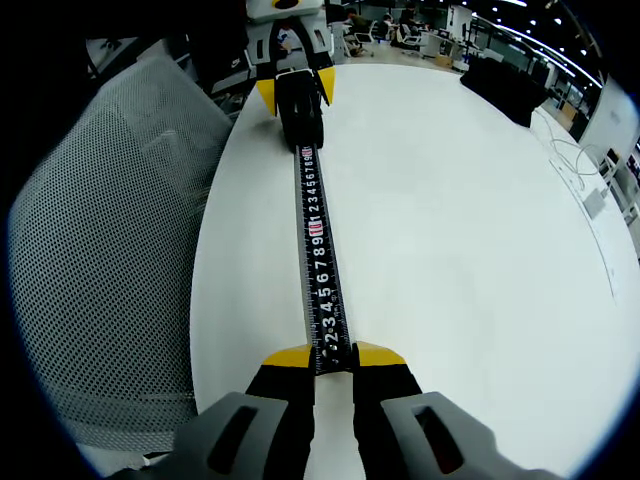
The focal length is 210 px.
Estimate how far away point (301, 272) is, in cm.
15.5
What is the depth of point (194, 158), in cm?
22.2
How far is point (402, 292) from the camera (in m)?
0.143
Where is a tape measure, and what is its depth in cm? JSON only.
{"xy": [325, 315], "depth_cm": 13.2}
